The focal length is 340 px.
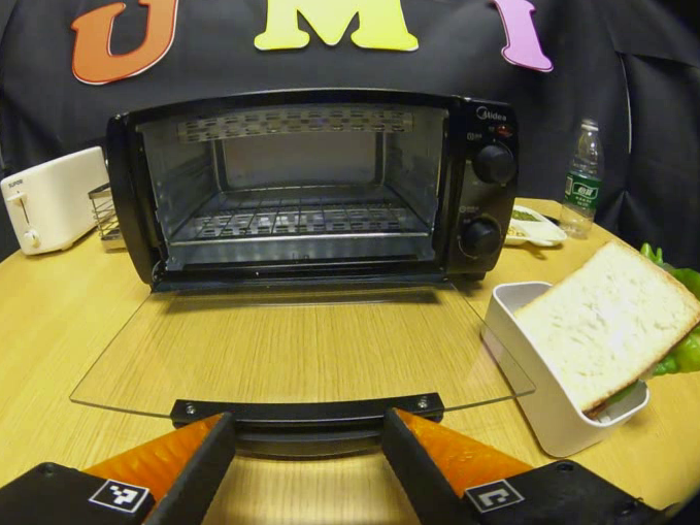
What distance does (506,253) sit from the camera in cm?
37.9

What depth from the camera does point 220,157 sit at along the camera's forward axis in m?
0.403

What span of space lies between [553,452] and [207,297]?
311 millimetres

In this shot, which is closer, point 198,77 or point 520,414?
point 520,414

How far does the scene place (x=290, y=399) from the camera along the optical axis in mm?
186

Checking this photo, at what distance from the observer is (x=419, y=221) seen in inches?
12.11

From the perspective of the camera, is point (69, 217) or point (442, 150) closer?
point (442, 150)

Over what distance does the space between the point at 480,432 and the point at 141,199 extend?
313 mm

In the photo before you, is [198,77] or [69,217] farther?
[198,77]

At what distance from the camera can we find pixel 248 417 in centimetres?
13.9

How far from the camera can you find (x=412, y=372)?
8.30 inches

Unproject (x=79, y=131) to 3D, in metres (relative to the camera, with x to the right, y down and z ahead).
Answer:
(-0.552, -0.331, 0.462)

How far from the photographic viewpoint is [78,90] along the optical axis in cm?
41.9

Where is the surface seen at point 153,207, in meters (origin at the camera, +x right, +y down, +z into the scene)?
(-0.164, -0.055, 0.238)

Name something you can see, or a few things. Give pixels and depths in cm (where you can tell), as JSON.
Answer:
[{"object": "wire basket", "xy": [103, 214]}, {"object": "white toaster", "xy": [55, 200], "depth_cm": 32.2}, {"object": "water bottle", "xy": [582, 179]}, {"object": "divided snack plate", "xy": [534, 226], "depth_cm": 42.2}, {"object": "black electric oven", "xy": [318, 185], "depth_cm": 44.3}, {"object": "white dish", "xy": [544, 396], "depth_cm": 15.4}]

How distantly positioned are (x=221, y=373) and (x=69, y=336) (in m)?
0.168

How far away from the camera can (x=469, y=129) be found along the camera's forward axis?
221mm

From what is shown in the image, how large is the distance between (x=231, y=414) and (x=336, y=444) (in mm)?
55
